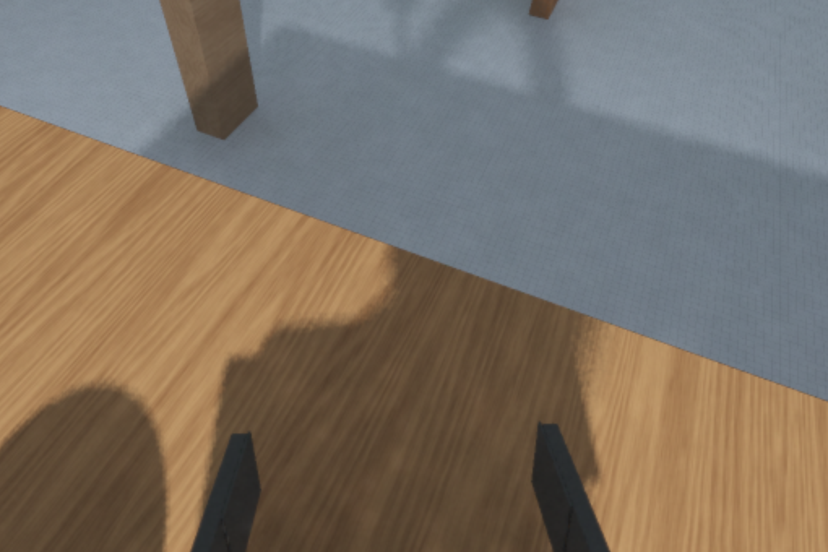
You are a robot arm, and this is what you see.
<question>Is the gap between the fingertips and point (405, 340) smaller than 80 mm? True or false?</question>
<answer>true</answer>
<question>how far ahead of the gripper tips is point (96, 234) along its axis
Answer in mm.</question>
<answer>Roughly 82 mm ahead of the tips.</answer>
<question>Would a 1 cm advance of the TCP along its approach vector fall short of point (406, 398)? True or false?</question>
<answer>true</answer>
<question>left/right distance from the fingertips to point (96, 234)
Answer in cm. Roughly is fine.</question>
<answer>10 cm to the left or so.</answer>
